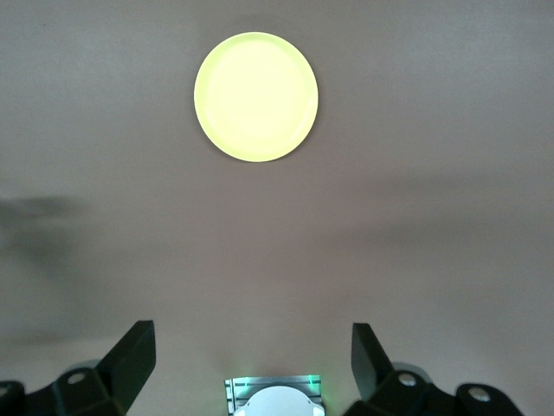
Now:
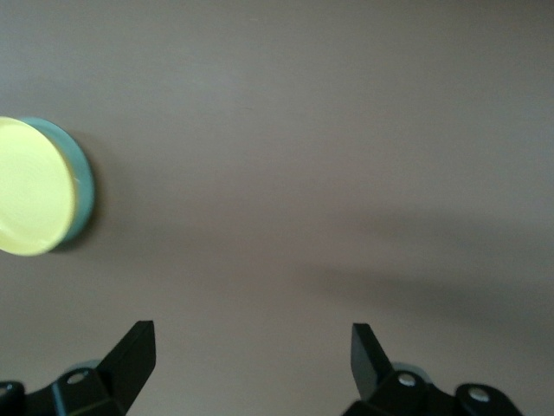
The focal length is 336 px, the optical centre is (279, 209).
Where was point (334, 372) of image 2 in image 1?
[177, 234]
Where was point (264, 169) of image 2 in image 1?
[70, 80]
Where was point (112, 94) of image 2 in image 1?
out of view
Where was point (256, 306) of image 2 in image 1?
[102, 198]
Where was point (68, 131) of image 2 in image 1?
out of view
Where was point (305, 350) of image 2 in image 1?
[151, 223]
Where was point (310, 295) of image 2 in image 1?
[139, 178]
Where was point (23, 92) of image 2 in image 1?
out of view
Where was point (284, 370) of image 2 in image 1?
[140, 244]
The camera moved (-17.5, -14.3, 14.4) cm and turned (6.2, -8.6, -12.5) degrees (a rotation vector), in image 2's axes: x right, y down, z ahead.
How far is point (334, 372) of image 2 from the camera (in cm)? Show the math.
Same point in image 1: (177, 234)
Lens distortion: small
Corrected for the turn = (177, 234) rotated by (-6.2, 8.6, 12.5) degrees = (222, 252)
Parallax in y = 252 - 372 = -120 px
Pixels from centre = 252 - 209 = 43 px
Depth = (focal length * move down - pixels from centre * move ahead) / parallax = (336 * (-14.3) - 43 * 14.4) / (-120) = (-4804.8 - 619.2) / (-120) = -5424 / (-120) = 45.2 cm
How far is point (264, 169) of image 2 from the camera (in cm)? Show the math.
Same point in image 1: (70, 80)
Lens distortion: small
Corrected for the turn = (70, 80) rotated by (-6.2, 8.6, 12.5) degrees = (165, 95)
Parallax in x = 165 - 264 = -99 px
Pixels from centre = 165 - 279 = -114 px
Depth = (focal length * move right - pixels from centre * move ahead) / parallax = (336 * (-17.5) - (-114) * 14.4) / (-99) = (-5880 - (-1641.6)) / (-99) = -4238.4 / (-99) = 42.8 cm
